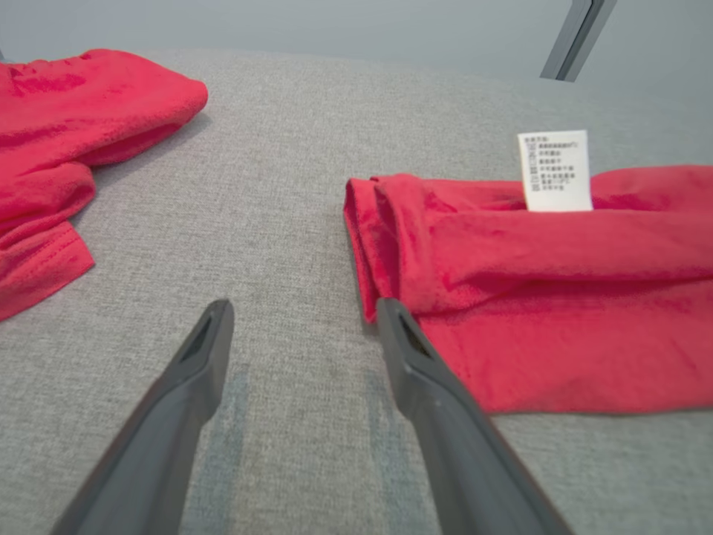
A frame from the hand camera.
Checking the spot at pixel (446, 45) against the spot at pixel (11, 79), the farther from the camera turns out to be the spot at pixel (446, 45).
The camera's distance to the spot at pixel (308, 366) comes out to 13.0 cm.
The spot at pixel (8, 238) is at a depth of 12.1 cm.
The spot at pixel (405, 357) is at a depth of 8.2 cm.
The depth of the spot at pixel (703, 316) is 14.4 cm.
Relative to the camera, the spot at pixel (457, 41) sits at a depth of 58.9 cm.
Straight-line distance, the spot at pixel (308, 366) to the spot at pixel (703, 316): 14.6 cm.
